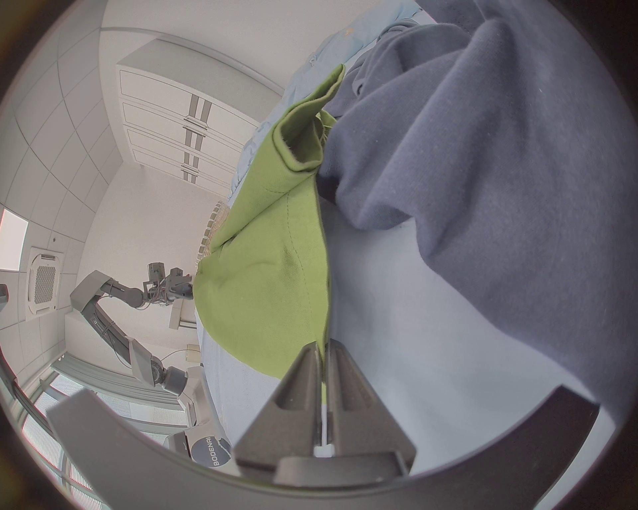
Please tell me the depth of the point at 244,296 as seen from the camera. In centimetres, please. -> 15.2 cm
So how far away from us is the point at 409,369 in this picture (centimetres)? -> 6.5 cm
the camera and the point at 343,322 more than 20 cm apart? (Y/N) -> N
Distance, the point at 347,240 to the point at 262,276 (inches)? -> 2.8 in
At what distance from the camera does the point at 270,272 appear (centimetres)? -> 12.4 cm
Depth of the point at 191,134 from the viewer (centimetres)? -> 117.6 cm
